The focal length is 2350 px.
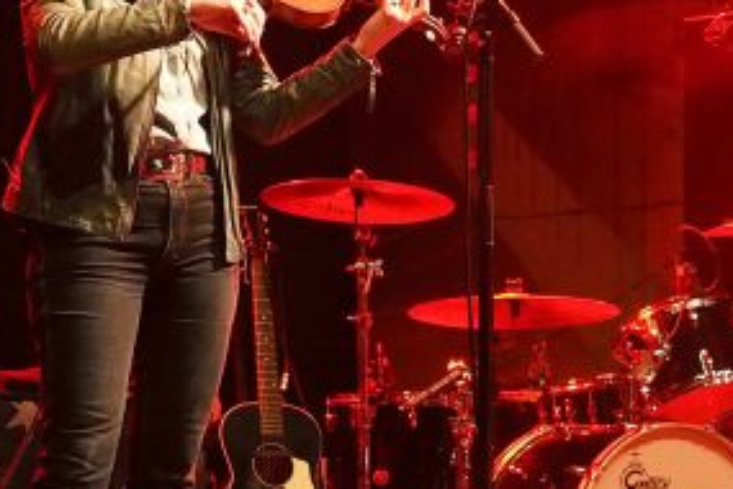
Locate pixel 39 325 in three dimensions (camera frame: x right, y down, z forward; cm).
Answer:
(-56, 14, 404)

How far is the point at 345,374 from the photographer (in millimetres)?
8008

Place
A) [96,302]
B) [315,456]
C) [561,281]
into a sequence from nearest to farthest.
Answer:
[96,302]
[315,456]
[561,281]

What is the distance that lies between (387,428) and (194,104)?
3.38m

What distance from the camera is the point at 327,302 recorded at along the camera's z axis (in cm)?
799

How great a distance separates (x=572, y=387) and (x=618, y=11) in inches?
60.4

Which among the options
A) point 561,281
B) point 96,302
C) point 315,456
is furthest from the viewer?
point 561,281

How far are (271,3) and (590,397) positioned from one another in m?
3.39

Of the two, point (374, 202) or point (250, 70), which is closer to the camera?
point (250, 70)

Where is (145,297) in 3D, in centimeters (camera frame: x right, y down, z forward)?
(-39, 9, 416)

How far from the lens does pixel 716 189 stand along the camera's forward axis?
8.13 meters

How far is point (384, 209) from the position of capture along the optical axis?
6887 millimetres

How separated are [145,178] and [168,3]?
33 cm

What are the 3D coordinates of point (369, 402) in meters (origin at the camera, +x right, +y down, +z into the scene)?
(0.01, 0.48, 7.09)

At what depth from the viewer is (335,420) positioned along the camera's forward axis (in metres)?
7.48

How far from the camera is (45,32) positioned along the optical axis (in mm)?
3943

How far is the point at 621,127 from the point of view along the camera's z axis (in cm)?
823

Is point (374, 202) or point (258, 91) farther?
point (374, 202)

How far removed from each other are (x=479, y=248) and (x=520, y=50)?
425 centimetres

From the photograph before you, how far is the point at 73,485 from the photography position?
401 cm

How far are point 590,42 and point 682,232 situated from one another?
0.74m

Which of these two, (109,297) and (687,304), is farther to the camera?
(687,304)

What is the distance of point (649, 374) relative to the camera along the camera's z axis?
7230 millimetres
